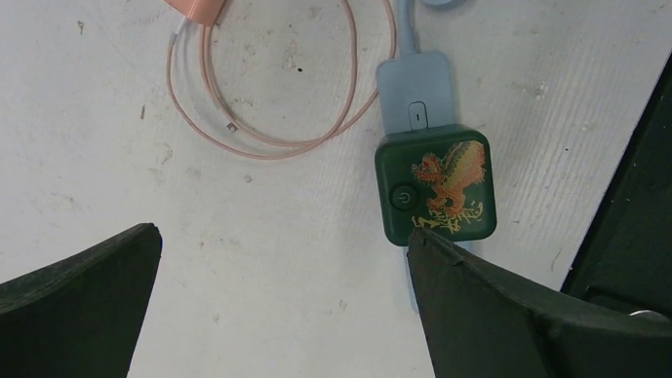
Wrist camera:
Question: What is the lateral distance, with direction, from the gripper tips to the red-and-gold dragon at column 453, row 172 (cm)? Tell me briefly.
Answer: My estimate is 8.2 cm to the right.

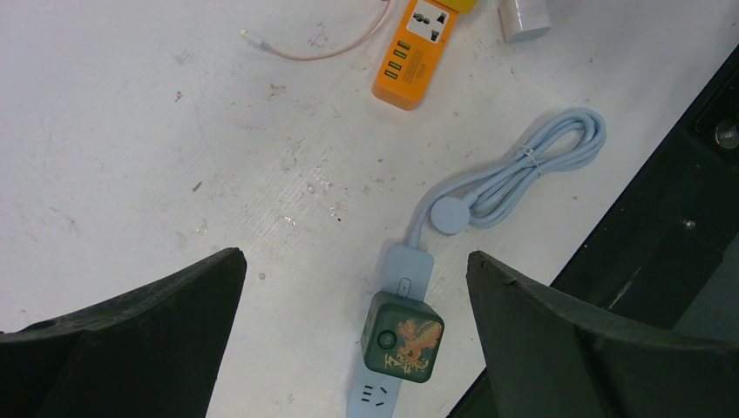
Question: What is the lateral distance, with direction, from the gripper tips to the pale blue power strip at column 481, row 209 (cm)? Tell me briefly.
Answer: My estimate is 11.5 cm to the right.

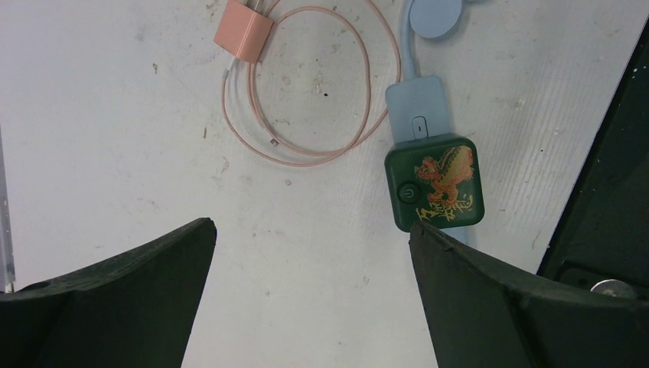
Question: What is the lateral distance, with direction, from the gripper tips to the red-and-gold dragon at column 445, row 172 (cm)? Tell me briefly.
Answer: My estimate is 8.1 cm to the right.

